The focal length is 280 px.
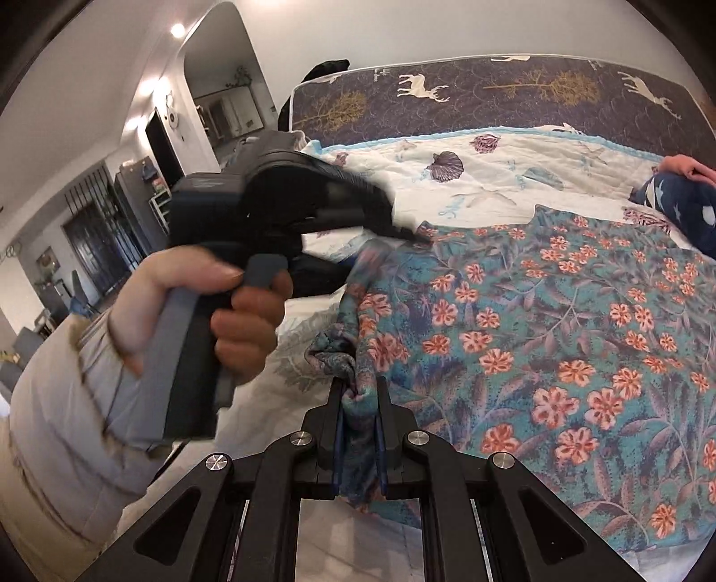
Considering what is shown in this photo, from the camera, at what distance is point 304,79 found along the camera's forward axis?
0.989 metres

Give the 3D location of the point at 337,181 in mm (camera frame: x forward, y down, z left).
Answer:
(136, -71, 12)

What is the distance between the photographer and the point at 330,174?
0.132 metres

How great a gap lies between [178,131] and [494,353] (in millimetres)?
3417

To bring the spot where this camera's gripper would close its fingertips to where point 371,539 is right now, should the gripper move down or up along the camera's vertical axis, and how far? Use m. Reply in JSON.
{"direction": "down", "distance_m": 0.063}

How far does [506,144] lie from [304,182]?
2.317 ft

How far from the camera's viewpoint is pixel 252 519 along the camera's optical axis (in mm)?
44

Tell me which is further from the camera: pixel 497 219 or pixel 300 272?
pixel 497 219

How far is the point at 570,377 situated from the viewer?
11.5cm

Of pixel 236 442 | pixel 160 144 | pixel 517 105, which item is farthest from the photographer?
pixel 160 144

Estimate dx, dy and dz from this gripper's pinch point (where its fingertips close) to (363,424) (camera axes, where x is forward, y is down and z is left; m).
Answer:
(-0.027, 0.007, -0.001)

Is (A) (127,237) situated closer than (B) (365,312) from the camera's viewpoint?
No

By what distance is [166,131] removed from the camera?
6.721ft

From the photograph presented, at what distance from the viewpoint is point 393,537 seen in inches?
3.53

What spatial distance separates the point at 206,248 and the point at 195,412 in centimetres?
8.2

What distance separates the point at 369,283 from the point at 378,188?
0.075 meters

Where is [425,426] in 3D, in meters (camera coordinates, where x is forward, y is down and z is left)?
(0.127, 0.056, -0.033)

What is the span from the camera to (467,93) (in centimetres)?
70.1

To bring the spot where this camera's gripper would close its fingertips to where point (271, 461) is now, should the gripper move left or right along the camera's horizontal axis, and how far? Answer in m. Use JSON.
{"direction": "left", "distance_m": 0.026}

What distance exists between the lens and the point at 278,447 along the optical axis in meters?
0.073

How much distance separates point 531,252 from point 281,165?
0.696 ft

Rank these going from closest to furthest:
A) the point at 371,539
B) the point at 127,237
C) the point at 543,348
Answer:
the point at 371,539 < the point at 543,348 < the point at 127,237

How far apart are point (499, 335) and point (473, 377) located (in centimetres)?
3.5

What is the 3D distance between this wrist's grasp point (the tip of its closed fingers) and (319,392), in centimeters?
5.0

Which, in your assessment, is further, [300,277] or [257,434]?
[300,277]

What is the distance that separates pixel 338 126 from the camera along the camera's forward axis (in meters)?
0.987

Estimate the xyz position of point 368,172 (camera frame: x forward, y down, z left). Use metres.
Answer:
(0.788, -0.448, -0.028)
